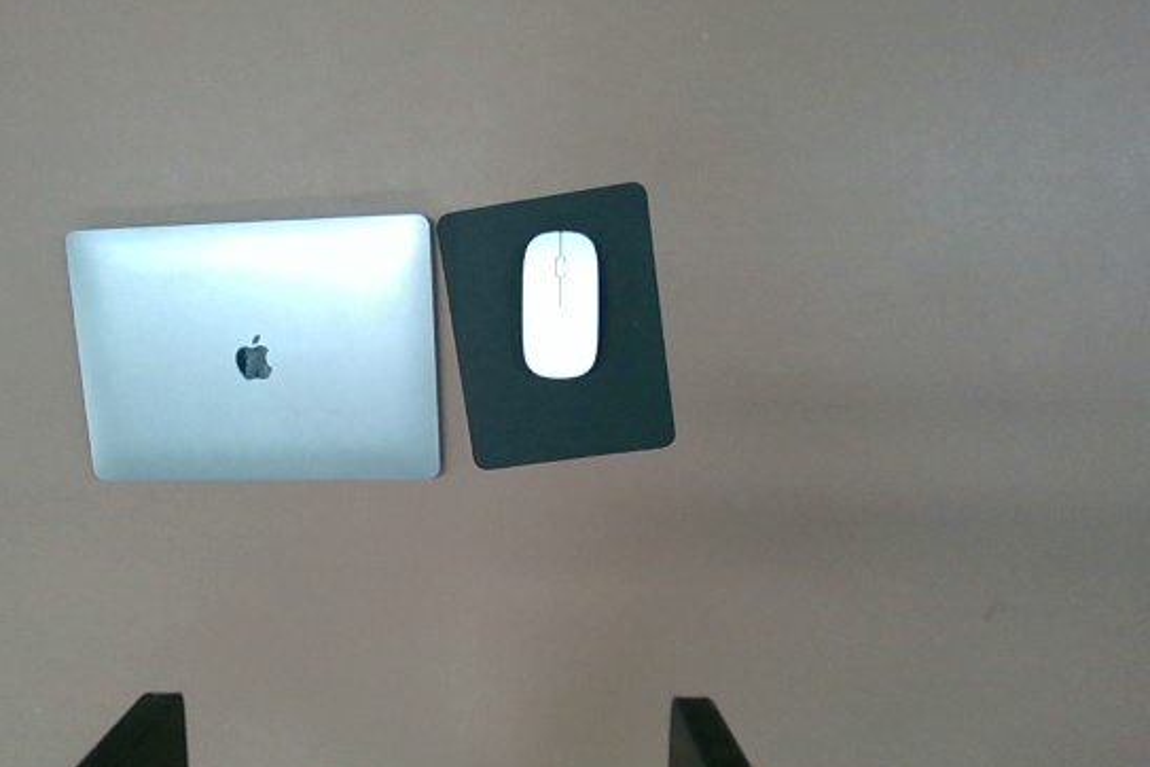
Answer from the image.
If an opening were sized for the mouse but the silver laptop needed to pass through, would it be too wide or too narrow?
too narrow
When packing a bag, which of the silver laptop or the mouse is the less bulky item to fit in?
the mouse
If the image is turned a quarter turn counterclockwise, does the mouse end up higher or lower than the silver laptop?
higher
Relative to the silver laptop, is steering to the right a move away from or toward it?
away from
